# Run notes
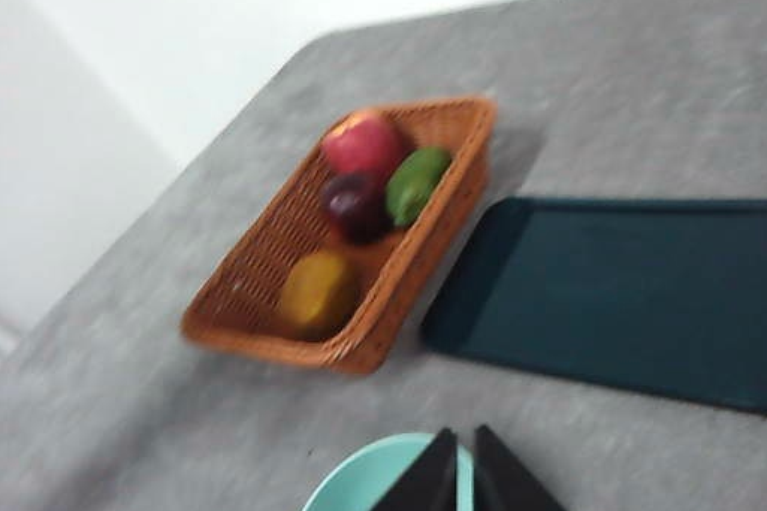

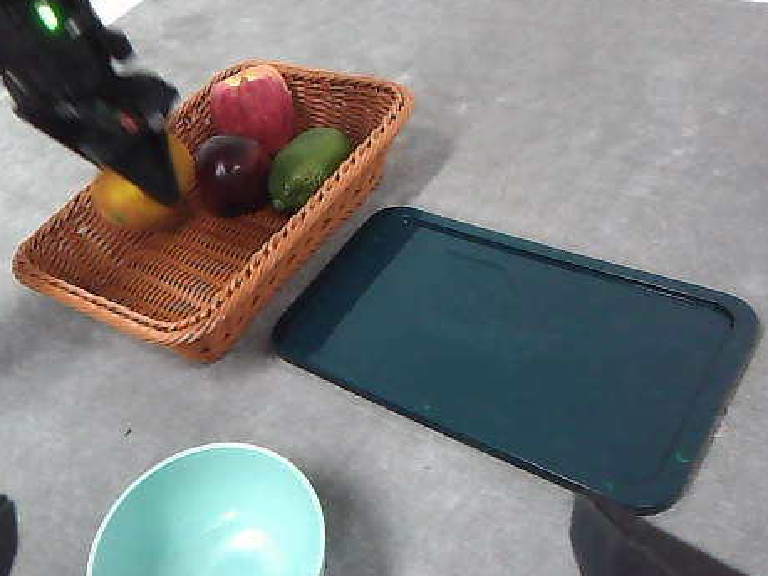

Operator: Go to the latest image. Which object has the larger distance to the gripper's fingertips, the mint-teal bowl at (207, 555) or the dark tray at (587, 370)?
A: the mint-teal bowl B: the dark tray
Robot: B: the dark tray
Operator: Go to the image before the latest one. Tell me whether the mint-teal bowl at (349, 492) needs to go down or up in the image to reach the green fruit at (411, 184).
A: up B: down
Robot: A: up
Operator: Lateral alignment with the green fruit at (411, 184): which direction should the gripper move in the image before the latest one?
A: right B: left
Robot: B: left
